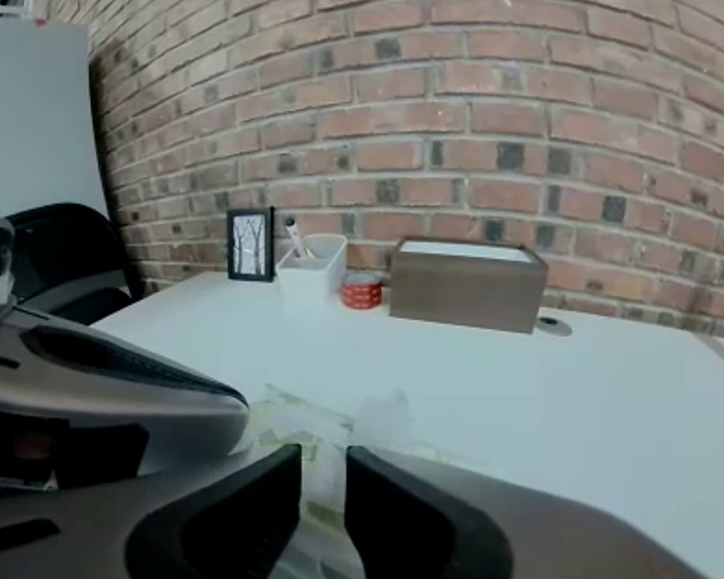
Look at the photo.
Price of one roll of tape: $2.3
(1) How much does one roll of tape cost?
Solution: One roll of tape costs $2.3.
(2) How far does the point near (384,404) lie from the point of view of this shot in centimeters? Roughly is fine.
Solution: The camera is 24 centimeters from the point near (384,404).
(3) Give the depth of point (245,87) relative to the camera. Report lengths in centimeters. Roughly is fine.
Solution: Point (245,87) sits about 44 centimeters away.
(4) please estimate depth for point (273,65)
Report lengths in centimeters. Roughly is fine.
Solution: About 42 centimeters from the camera.
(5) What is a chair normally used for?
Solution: It is used for sitting on.
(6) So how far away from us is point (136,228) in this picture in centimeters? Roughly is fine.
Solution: That's 65 centimeters.
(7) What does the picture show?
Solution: A robot gripper is over a white table holding a small framed picture, a white pen holder, a red roll and a brown box, in front of a wall.
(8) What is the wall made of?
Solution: Brick
